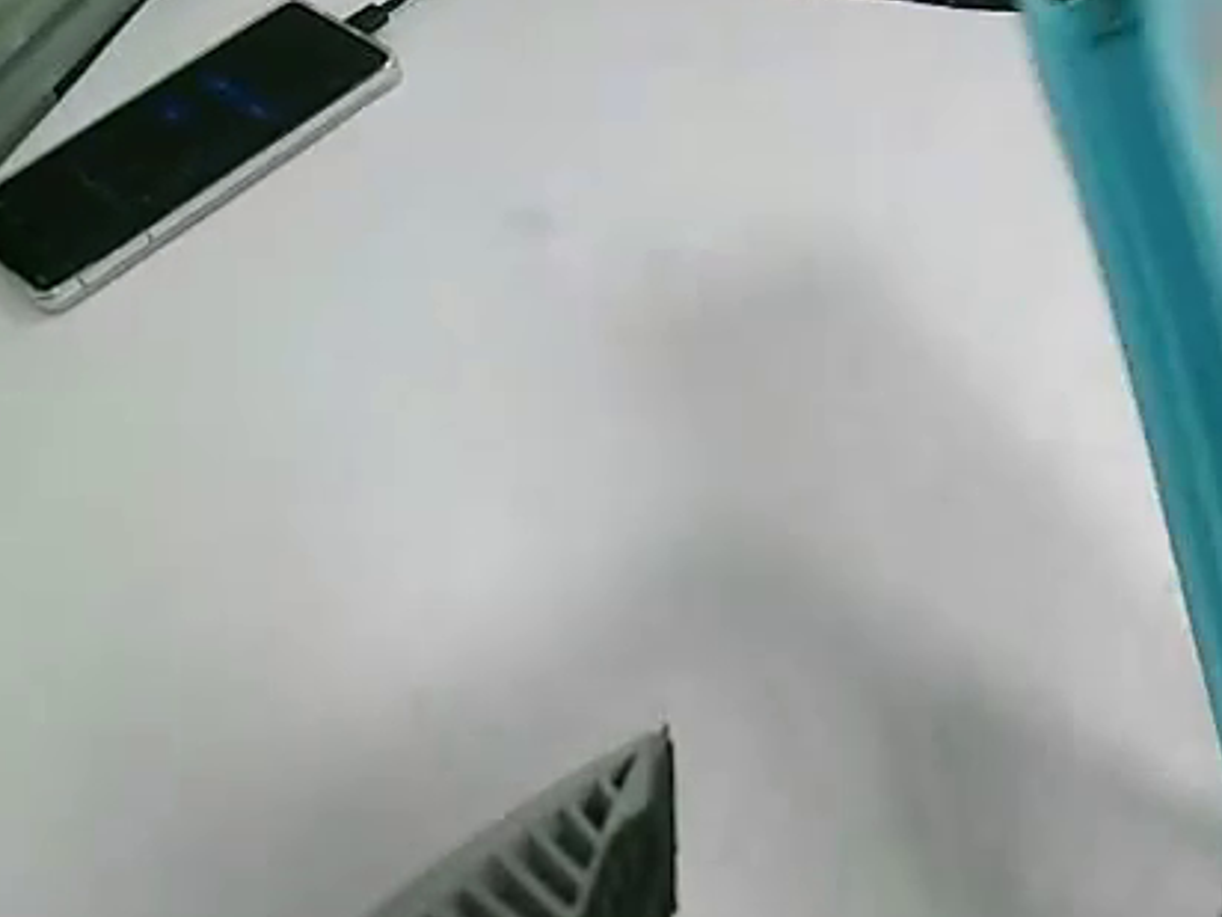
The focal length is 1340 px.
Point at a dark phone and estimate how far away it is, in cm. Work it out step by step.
Position in the image: (179, 143)
Edge pixels: (1, 265), (356, 28)
Apparent size = √((356 - 1)² + (265 - 28)²) = 427 px
True size ≈ 17.2 cm
Distance = focal length × true size / apparent size = 1340 × 17.2 / 427 = 54.0 cm
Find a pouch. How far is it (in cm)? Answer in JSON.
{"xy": [1217, 369], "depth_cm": 21.3}
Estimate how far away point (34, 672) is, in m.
0.397
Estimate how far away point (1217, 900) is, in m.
0.316
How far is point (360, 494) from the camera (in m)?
0.424
